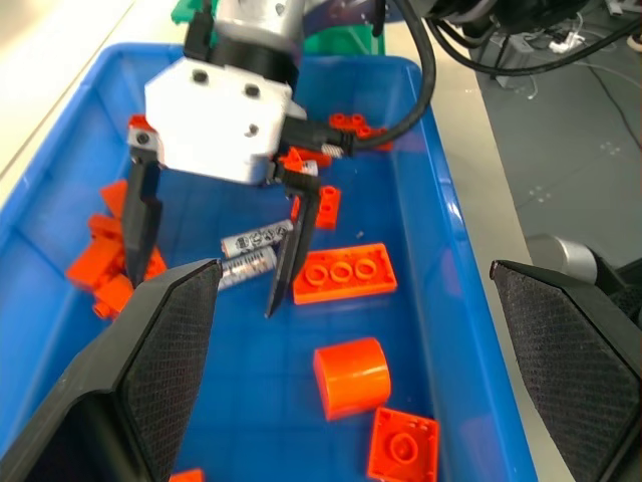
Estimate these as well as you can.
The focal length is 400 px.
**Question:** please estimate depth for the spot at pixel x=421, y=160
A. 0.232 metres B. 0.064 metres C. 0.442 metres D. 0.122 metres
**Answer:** A.

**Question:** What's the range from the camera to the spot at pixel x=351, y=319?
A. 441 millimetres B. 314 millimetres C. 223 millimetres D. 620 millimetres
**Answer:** C.

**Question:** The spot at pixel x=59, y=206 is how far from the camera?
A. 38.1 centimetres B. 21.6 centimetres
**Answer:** B.

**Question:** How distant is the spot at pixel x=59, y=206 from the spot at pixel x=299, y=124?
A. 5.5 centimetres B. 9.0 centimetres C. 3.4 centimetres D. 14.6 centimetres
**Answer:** D.

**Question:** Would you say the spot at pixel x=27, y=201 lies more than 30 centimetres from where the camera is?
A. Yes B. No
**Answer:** B.

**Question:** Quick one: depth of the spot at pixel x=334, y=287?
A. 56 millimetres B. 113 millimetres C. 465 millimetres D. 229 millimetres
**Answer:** D.

